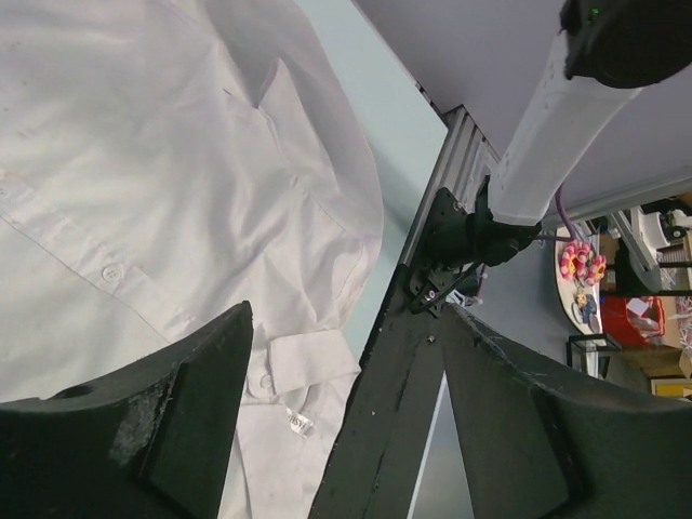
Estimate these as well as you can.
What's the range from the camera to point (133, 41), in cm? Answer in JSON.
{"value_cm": 35.2}
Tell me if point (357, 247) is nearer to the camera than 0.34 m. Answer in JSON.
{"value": false}
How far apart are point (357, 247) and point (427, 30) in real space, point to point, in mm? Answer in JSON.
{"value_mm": 431}
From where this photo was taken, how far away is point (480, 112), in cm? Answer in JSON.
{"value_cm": 75.9}
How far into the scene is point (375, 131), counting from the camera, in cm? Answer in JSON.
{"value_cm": 57.1}
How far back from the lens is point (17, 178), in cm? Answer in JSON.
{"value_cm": 28.0}
